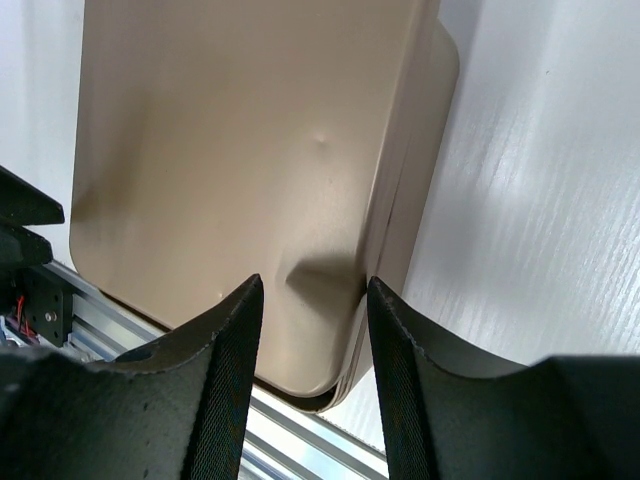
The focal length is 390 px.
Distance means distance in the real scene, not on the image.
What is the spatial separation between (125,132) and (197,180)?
0.054 metres

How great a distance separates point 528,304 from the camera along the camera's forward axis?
179 millimetres

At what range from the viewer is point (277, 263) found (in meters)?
0.160

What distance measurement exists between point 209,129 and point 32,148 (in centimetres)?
30.6

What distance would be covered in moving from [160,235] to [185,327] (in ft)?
0.362

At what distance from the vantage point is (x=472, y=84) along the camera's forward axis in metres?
0.176

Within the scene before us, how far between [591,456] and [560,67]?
0.172 meters

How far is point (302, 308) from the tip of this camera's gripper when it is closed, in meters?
0.012

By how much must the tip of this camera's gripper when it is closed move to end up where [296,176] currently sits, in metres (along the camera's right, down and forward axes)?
(-0.007, -0.042, 0.000)

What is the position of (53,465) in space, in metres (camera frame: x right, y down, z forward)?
(-0.028, 0.023, 0.040)

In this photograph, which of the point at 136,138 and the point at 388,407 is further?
the point at 136,138

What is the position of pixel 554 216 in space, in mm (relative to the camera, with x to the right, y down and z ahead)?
(101, -10, 169)

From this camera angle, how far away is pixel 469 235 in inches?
7.38

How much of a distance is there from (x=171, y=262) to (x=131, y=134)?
0.067m

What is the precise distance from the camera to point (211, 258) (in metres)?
0.178

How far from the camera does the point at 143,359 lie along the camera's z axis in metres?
0.074

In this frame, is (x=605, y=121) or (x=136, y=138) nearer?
(x=605, y=121)

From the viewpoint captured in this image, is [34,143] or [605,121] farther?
[34,143]

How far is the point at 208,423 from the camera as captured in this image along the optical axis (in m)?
0.080

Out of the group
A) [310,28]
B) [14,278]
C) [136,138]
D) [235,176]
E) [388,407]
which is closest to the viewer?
[388,407]

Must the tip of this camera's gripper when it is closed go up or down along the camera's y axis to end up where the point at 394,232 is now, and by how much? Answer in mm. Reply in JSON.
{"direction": "up", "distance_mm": 21}

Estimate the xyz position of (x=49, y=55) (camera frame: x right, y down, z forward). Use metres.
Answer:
(-0.233, -0.158, 0.332)

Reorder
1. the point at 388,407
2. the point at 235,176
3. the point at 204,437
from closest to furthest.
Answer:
the point at 204,437, the point at 388,407, the point at 235,176

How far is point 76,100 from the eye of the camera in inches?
12.70

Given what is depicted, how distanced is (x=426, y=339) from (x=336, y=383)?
0.078m

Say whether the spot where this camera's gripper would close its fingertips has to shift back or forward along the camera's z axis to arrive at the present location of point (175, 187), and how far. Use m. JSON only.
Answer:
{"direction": "forward", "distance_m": 0.034}

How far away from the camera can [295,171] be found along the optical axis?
0.150 meters
